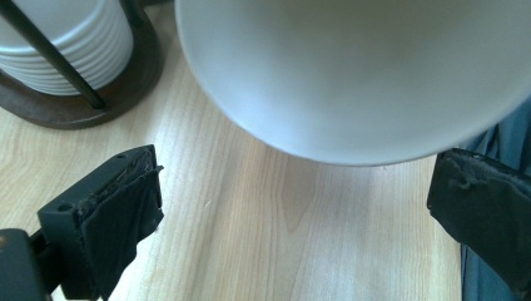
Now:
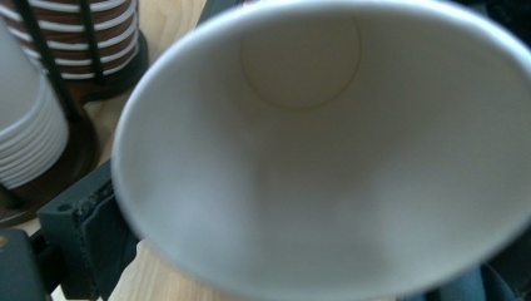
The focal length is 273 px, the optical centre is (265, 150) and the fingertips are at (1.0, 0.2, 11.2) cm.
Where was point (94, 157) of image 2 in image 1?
[159, 63]
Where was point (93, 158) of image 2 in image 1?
[158, 65]
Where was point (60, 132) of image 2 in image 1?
[126, 34]
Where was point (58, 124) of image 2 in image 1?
[123, 26]
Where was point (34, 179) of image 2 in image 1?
[112, 82]
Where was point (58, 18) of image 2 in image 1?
out of view
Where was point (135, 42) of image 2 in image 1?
out of view
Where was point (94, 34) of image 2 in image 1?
out of view
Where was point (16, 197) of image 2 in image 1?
[99, 97]
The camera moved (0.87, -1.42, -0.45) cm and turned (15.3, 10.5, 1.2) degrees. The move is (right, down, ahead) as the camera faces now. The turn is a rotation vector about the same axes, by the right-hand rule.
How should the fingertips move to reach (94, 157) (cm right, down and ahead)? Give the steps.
In image 1: (159, 63)
Lens distortion: small
Without the rotation = (159, 63) rotated by (-15.3, -10.5, -1.2) degrees = (102, 137)
Shift in y = 137 - 157 = -20 px
Pixels from centre = 137 - 150 = -13 px
Depth = (focal length × move down - pixels from centre × move ahead) / shift = (273 × (-1.42) - (-13) × (-0.45)) / (-20) = (-387.66 - 5.85) / (-20) = -393.51 / (-20) = 19.7 cm
Right of the camera ≈ -12.5 cm
Down from the camera ≈ 0.5 cm
Offset = (right, down, depth) - fingertips = (-12.5, 0.5, 19.7) - (1.0, 0.2, 11.2) = (-13.5, 0.3, 8.5) cm
Between the fingers? no
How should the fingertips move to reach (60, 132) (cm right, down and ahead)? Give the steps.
In image 1: (126, 34)
Lens distortion: small
Without the rotation = (126, 34) rotated by (-15.3, -10.5, -1.2) degrees = (68, 108)
Shift in y = 108 - 132 = -24 px
Pixels from centre = 108 - 150 = -42 px
Depth = (focal length × move down - pixels from centre × move ahead) / shift = (273 × (-1.42) - (-42) × (-0.45)) / (-24) = (-387.66 - 18.9) / (-24) = -406.56 / (-24) = 16.9 cm
Right of the camera ≈ -12.8 cm
Down from the camera ≈ -1.2 cm
Offset = (right, down, depth) - fingertips = (-12.8, -1.2, 16.9) - (1.0, 0.2, 11.2) = (-13.8, -1.4, 5.7) cm
Between the fingers? no
